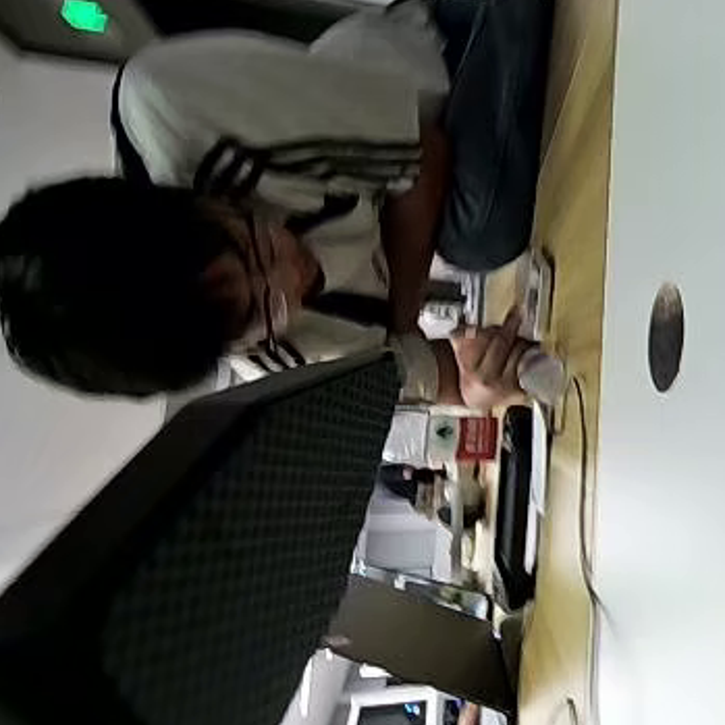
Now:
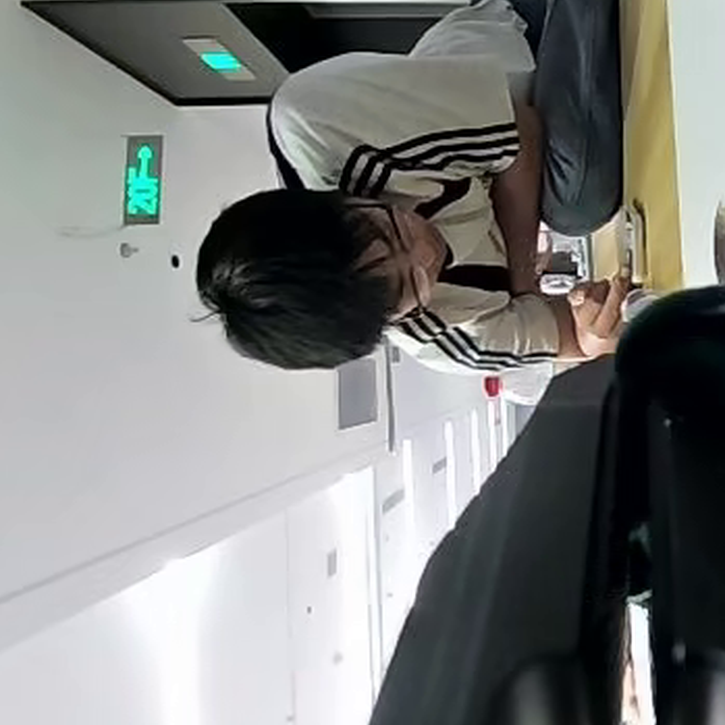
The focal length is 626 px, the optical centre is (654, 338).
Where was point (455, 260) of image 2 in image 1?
[327, 286]
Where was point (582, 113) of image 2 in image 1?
[497, 145]
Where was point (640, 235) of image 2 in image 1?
[547, 288]
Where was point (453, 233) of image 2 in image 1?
[329, 255]
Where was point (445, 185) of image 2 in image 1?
[326, 200]
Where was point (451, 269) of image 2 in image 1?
[320, 295]
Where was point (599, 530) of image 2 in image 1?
on the gripper
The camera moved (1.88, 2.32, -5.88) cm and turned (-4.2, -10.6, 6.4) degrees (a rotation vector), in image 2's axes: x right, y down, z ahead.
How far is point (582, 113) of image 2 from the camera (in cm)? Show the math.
Match in image 1: (497, 145)
Lens distortion: small
With the camera's turn undone = (497, 145) rotated by (4.2, 10.6, -6.4) degrees = (591, 113)
Shift in x = 591 - 582 = 9 px, too small to triangulate
Estimated depth ≈ 90.2 cm
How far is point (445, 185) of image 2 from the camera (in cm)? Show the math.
Match in image 1: (326, 200)
Lens distortion: small
With the camera's turn undone = (326, 200) rotated by (4.2, 10.6, -6.4) degrees = (443, 193)
Shift in y = 193 - 185 = 8 px, too small to triangulate
Estimated depth ≈ 85.6 cm
